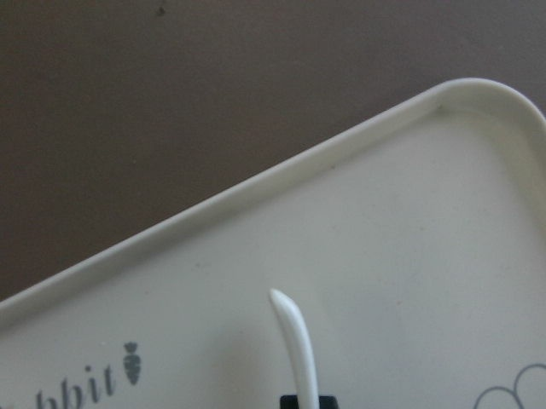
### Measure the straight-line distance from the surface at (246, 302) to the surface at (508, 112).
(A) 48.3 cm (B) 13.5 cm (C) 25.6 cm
B

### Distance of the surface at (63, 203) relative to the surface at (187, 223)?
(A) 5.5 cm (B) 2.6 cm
A

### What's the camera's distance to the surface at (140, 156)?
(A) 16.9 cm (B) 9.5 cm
A

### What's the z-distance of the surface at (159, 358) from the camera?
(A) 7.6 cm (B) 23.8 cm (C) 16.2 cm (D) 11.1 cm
C

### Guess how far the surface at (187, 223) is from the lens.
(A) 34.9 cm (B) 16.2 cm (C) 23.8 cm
B

